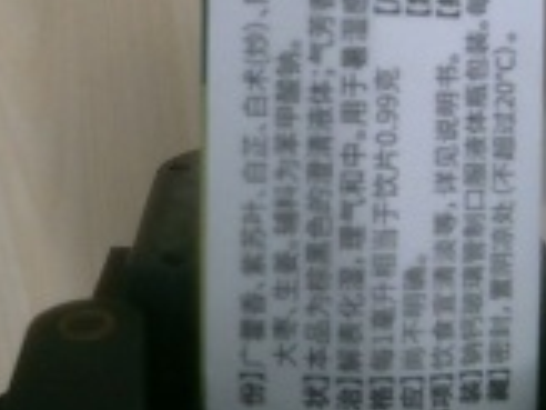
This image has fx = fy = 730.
- How far away does the surface at (128, 228) sit from the point where this was shot, in centimetres? Roughly is fine.
- ~23 cm
- If you measured from the camera, would the surface at (44, 341) or the surface at (81, 115) be closer?
- The surface at (44, 341)
- how far is it the surface at (404, 335) to the surface at (434, 225)
In centimetres, please. Roughly is fine.
- ~1 cm
- Distance from the surface at (128, 228) to the surface at (231, 361), in centimetres? Roughly is fine.
- ~17 cm
- The surface at (81, 115) is how far from the surface at (524, 185), in centimetres? Roughly is fine.
- ~18 cm
